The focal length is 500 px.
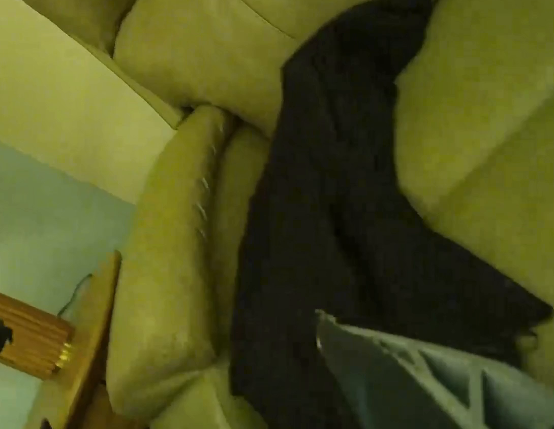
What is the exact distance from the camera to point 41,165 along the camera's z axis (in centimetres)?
158.0

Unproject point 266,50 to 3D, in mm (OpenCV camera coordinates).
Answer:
(-8, -218, 656)

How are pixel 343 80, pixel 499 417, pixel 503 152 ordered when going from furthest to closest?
pixel 343 80, pixel 503 152, pixel 499 417

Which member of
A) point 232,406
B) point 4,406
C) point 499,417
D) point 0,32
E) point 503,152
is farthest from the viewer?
point 0,32

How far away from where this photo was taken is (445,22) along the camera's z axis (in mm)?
556

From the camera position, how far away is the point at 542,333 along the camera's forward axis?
298 mm

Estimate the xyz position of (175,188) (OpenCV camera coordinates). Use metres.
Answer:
(-0.119, -0.032, 0.596)

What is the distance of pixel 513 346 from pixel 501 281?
0.131ft

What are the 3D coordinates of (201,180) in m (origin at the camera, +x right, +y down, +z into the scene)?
(-0.089, -0.042, 0.605)

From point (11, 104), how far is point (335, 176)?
52.22 inches

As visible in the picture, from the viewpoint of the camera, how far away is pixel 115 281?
0.781m

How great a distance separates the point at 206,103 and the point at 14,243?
36.44 inches

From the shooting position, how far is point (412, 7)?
1.915ft

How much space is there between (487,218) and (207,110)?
1.534 ft

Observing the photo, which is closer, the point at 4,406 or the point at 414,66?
the point at 414,66

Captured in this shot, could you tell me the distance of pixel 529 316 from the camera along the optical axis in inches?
11.98

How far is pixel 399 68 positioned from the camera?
0.588 m

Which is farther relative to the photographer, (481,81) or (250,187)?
(250,187)

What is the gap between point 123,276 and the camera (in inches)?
23.02

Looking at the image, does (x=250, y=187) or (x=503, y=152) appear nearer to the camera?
(x=503, y=152)

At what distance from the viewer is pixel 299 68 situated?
60.3 cm

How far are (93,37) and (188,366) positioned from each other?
1.957 ft

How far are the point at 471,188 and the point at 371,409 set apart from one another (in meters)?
0.332
